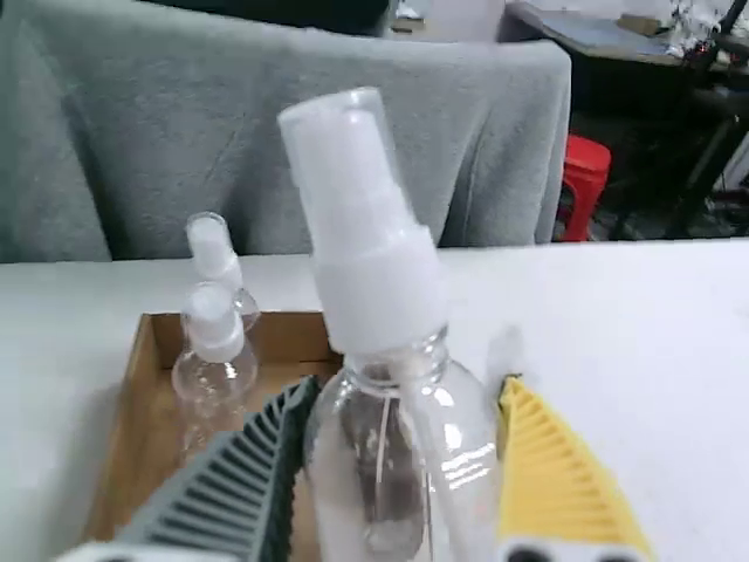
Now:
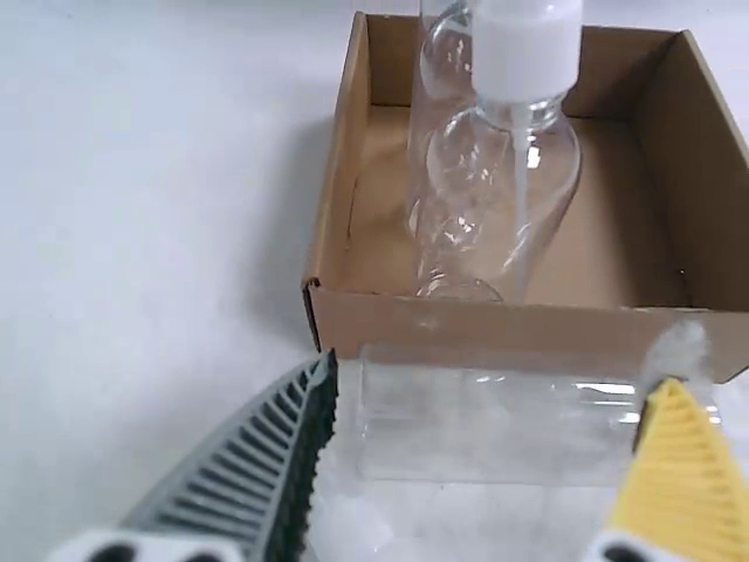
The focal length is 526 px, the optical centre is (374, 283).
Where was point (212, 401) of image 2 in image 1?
out of view
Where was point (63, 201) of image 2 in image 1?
out of view
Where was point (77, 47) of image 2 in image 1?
out of view
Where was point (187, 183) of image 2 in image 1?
[23, 462]
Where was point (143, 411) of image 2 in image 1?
out of view
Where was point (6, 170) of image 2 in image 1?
out of view
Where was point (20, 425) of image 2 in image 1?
out of view
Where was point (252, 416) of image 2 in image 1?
on the gripper
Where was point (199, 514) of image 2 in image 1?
on the gripper
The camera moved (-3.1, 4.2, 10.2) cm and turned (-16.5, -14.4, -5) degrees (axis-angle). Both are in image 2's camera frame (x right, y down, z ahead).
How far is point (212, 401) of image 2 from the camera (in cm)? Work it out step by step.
Match in image 1: out of view, so can't triangulate
Depth ≈ 19.6 cm
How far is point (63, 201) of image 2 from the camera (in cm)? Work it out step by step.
Match in image 1: out of view, so can't triangulate
Depth ≈ 25.4 cm
